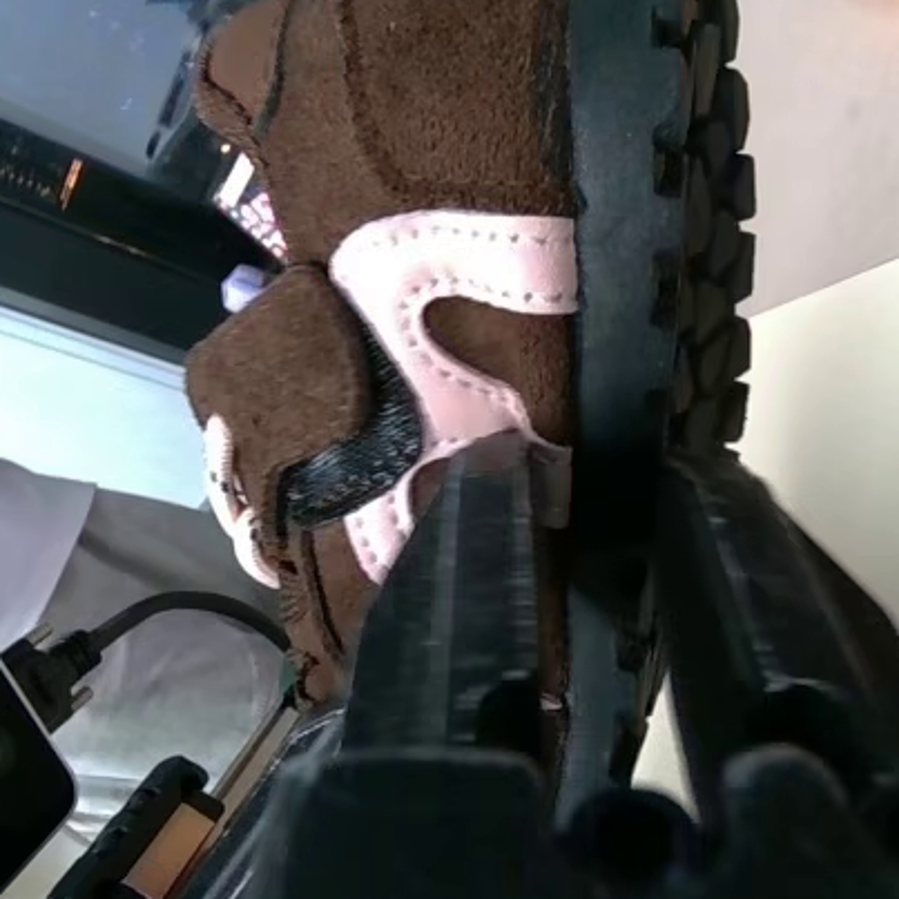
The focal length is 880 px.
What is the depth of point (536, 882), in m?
0.053
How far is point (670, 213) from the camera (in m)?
0.101
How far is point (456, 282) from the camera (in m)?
0.110
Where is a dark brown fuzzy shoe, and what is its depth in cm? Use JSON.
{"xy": [489, 117], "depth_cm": 10.5}
